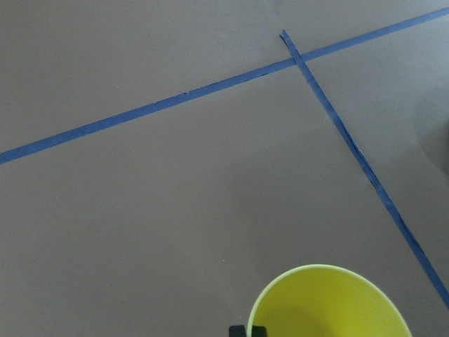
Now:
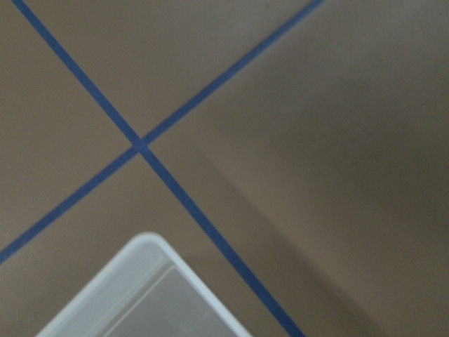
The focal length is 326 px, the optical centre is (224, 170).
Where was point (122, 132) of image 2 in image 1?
out of view
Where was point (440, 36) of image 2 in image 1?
[290, 179]
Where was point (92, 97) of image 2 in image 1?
out of view
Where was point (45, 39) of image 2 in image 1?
out of view
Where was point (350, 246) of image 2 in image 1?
out of view
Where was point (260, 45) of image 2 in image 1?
[87, 125]
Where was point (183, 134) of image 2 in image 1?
out of view
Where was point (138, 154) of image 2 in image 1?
out of view
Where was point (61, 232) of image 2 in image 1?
out of view
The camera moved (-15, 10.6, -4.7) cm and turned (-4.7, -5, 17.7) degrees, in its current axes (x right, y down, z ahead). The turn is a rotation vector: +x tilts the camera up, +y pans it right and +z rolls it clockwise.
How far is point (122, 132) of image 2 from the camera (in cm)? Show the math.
In image 1: out of view, so can't triangulate
Estimated depth ≈ 33.0 cm
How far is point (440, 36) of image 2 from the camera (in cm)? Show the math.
In image 1: (290, 179)
Lens distortion: small
Without the rotation = (290, 179) rotated by (4.7, 5, -17.7) degrees = (316, 127)
Shift in x = 316 − 440 = -124 px
Pixels from centre = 316 − 224 = 92 px
Depth = (focal length × move right − pixels from centre × move ahead) ÷ shift = (326 × (-15) − 92 × (-4.7)) ÷ (-124) = (-4890 − (-432.4)) ÷ (-124) = -4457.6 ÷ (-124) = 35.9 cm
